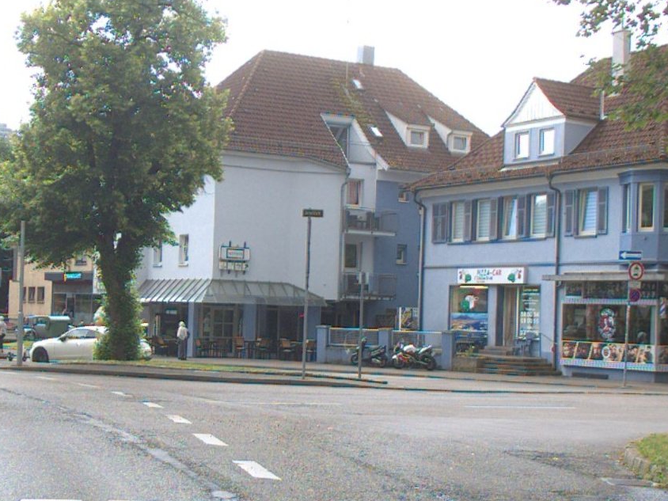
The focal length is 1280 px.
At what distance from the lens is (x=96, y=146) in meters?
35.8

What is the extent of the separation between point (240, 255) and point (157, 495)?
46372 mm

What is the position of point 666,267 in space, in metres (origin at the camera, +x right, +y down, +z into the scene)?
(11.30, 0.57, 45.07)

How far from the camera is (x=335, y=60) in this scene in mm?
66519

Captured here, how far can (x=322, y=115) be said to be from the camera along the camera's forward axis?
62187mm

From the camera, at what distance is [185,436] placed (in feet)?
52.2

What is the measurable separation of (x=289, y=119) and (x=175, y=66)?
24.8m

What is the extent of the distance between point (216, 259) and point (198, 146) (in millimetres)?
22295

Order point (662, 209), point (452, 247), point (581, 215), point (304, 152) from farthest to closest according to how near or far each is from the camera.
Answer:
point (304, 152) > point (452, 247) > point (581, 215) > point (662, 209)

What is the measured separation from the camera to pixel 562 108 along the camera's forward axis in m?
49.6

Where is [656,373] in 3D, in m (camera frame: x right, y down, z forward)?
(10.93, 4.01, 44.67)

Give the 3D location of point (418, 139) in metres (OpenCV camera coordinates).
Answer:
(4.12, -5.20, 64.19)

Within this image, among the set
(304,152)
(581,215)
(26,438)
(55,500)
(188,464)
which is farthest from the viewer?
(304,152)

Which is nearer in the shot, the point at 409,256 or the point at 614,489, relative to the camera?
the point at 614,489

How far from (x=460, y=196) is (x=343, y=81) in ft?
45.0

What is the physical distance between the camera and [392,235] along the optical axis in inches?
2370

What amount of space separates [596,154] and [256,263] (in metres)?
16.5

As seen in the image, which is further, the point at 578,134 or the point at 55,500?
the point at 578,134

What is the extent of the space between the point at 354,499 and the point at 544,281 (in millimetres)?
39359

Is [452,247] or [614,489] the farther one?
[452,247]

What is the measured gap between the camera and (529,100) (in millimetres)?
51186

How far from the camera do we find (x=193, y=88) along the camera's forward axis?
34.5 meters

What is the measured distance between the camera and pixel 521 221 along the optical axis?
5060 centimetres
